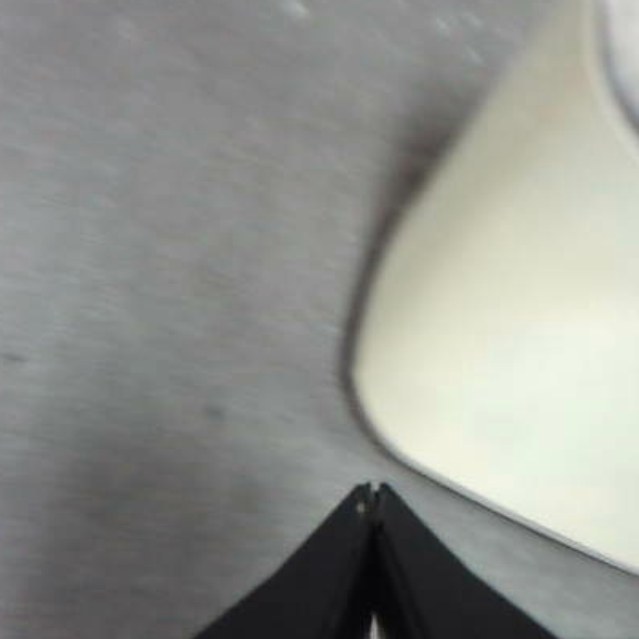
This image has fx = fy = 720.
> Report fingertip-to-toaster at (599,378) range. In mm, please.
101 mm.
